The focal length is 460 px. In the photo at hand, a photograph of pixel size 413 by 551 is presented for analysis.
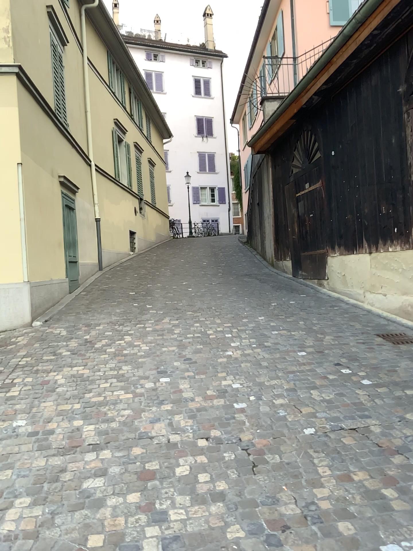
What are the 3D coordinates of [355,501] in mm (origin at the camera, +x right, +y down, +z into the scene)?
(756, 1165, 2352)

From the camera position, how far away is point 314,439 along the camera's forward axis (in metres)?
3.02

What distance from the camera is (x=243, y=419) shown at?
3346mm

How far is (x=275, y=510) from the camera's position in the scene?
2.30 m

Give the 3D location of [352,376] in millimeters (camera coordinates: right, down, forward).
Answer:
(1300, 918, 4105)

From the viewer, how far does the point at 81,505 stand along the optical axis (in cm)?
238

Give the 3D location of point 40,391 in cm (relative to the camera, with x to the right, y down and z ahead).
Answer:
(-144, 102, 397)

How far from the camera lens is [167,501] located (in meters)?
2.39

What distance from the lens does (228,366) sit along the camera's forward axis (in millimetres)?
4570

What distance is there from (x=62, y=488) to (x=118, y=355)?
2459mm

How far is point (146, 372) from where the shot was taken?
4434 millimetres

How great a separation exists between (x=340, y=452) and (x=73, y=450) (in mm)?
1692

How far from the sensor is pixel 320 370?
4.32 meters

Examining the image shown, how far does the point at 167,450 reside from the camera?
293 centimetres

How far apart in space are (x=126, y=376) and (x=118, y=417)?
2.95 feet
